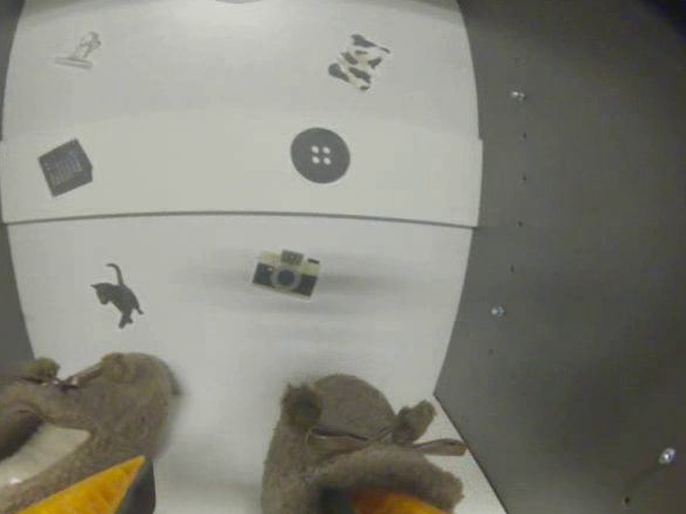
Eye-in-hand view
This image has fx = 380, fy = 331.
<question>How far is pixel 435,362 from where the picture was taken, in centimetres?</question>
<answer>30.3 cm.</answer>
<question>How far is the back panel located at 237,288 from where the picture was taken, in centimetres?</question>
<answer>25.3 cm.</answer>
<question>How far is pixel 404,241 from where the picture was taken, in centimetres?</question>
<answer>27.1 cm.</answer>
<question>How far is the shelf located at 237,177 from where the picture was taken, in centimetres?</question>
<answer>23.7 cm.</answer>
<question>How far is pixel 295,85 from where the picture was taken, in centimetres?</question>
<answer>23.2 cm.</answer>
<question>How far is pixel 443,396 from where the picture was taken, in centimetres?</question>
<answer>29.4 cm.</answer>
